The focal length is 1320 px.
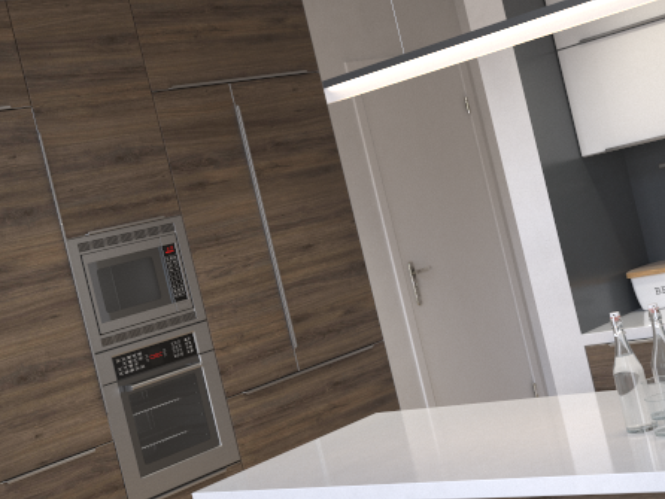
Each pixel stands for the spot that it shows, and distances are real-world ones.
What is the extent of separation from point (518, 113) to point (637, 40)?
0.48 metres

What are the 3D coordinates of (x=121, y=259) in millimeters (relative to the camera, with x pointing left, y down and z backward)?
(1356, 67, -8422)

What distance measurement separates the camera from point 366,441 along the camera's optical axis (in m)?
3.59

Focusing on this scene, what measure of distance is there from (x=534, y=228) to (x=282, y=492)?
6.12ft

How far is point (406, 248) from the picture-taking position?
6.25m

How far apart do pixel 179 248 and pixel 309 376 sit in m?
0.86

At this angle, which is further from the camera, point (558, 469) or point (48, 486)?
point (48, 486)

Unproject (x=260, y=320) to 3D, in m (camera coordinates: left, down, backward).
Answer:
(0.30, 0.30, -5.44)

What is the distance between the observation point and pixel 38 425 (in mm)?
4526

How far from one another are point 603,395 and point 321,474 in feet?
2.53

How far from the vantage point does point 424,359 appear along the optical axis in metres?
6.21

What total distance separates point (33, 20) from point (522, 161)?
184 cm

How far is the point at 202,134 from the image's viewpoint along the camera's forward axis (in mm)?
5359

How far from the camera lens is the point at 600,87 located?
15.7 feet

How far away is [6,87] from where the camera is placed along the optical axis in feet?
15.3

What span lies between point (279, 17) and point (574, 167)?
5.43 ft

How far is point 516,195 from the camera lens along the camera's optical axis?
15.6 ft

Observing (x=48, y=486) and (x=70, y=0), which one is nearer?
(x=48, y=486)

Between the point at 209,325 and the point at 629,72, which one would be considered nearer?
the point at 629,72

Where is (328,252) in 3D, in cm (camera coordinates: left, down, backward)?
(2, 1, -583)

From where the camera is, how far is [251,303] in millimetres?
5419

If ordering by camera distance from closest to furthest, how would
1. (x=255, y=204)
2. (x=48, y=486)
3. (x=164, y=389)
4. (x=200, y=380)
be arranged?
(x=48, y=486), (x=255, y=204), (x=200, y=380), (x=164, y=389)

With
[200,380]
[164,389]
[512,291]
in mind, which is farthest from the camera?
[164,389]
